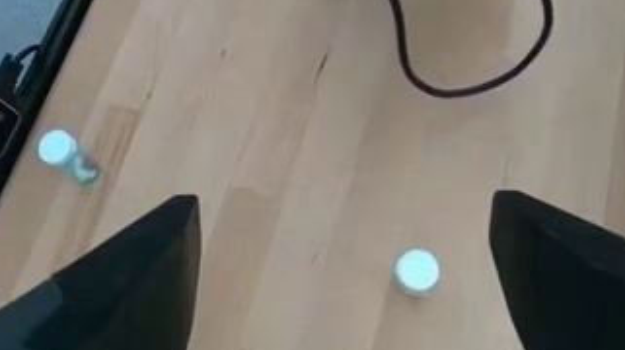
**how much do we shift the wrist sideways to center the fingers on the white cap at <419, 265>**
From here, 7.0 cm right.

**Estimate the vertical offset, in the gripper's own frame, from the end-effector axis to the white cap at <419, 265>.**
17.8 cm down in the wrist view.

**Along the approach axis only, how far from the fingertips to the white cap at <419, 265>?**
About 25.1 cm.

